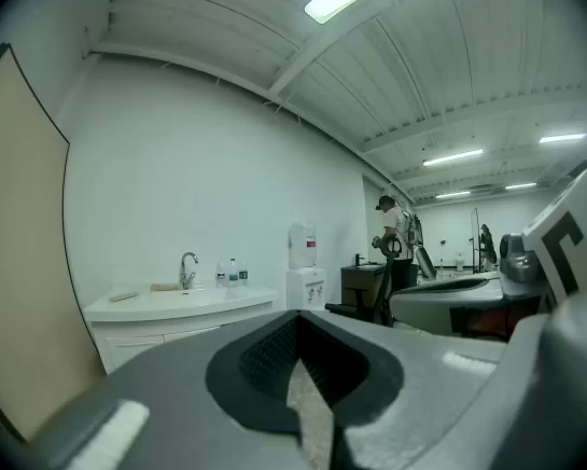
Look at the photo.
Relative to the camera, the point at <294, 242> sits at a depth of 1.60 m.
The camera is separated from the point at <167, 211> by 1.01 m.
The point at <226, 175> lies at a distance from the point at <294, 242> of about 0.89 m.
